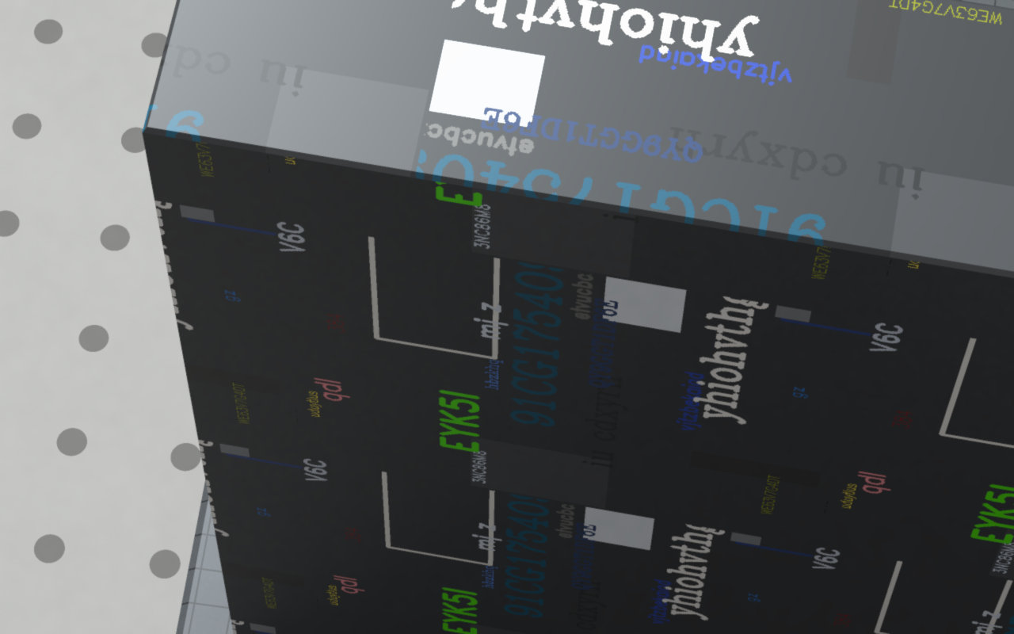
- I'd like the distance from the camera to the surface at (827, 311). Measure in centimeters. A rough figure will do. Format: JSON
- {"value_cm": 57}
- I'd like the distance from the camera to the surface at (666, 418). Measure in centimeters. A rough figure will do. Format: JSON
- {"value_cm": 62}
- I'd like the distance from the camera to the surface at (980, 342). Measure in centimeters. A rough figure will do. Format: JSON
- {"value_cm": 57}
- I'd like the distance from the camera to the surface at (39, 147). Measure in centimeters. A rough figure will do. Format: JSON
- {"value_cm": 175}
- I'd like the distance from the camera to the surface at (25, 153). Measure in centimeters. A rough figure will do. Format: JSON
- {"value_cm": 175}
